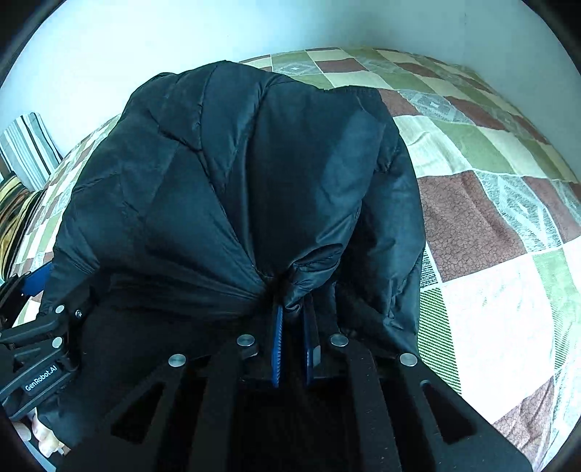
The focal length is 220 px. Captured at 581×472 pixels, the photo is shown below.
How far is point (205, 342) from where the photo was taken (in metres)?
0.10

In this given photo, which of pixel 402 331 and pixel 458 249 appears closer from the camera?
pixel 402 331

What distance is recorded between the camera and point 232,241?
109mm

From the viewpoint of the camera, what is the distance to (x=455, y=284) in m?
0.12

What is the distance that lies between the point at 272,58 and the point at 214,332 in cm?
64.7

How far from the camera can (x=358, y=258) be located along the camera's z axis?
10.2 cm

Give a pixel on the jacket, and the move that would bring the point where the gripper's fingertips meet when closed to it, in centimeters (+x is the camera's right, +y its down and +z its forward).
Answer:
[236,174], offset (-3.0, -7.1, -2.4)

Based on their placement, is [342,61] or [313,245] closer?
[313,245]

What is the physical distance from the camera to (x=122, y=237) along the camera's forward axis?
0.10 metres

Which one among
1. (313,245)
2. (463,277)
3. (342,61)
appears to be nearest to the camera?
(313,245)

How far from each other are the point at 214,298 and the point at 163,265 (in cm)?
3.5

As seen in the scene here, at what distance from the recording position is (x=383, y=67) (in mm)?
344

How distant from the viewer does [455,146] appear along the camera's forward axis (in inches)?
7.53

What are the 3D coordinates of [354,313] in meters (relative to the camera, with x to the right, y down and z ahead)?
(0.030, 0.035, 0.103)

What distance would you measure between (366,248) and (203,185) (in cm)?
8.7

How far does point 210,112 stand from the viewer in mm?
104

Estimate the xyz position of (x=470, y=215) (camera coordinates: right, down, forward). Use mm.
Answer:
(149, -23, 143)

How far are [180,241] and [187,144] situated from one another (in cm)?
5.4
